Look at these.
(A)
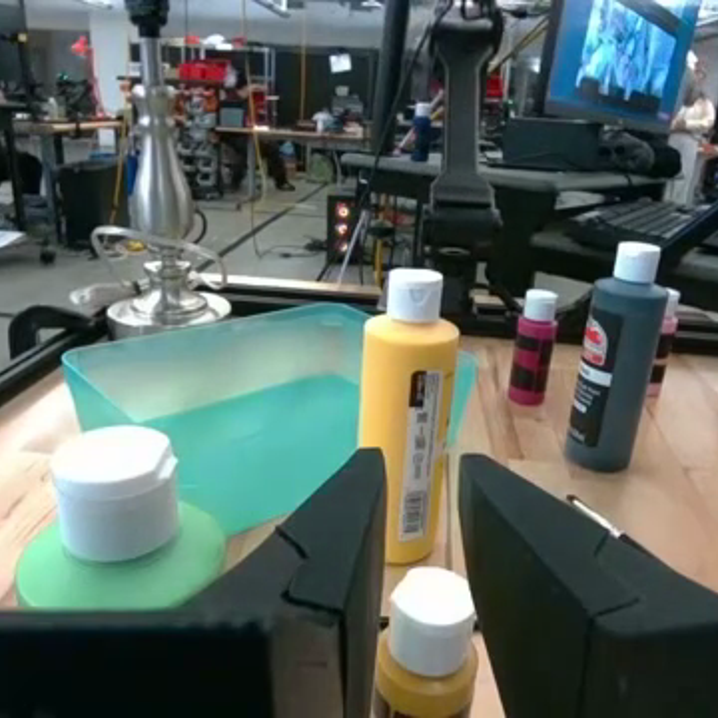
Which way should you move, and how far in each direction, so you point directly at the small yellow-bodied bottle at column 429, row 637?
9 mm to the right and 84 mm down
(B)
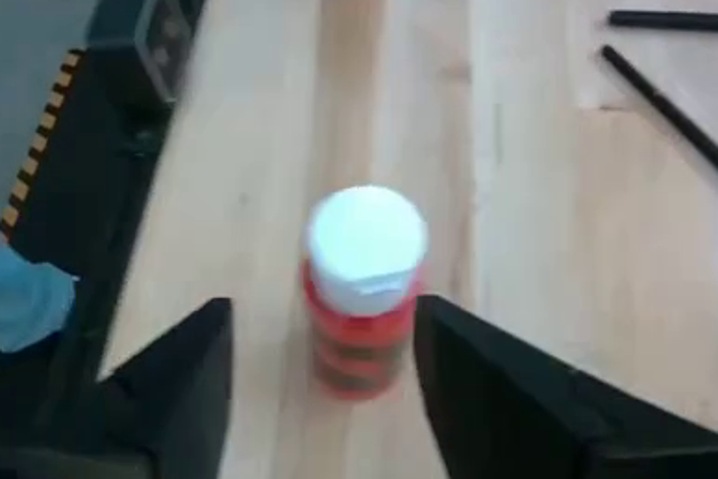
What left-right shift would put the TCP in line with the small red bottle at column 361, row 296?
9 mm to the right
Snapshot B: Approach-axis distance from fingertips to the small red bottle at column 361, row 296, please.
Around 32 mm
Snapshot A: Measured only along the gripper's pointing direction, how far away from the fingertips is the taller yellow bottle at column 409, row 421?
Around 206 mm
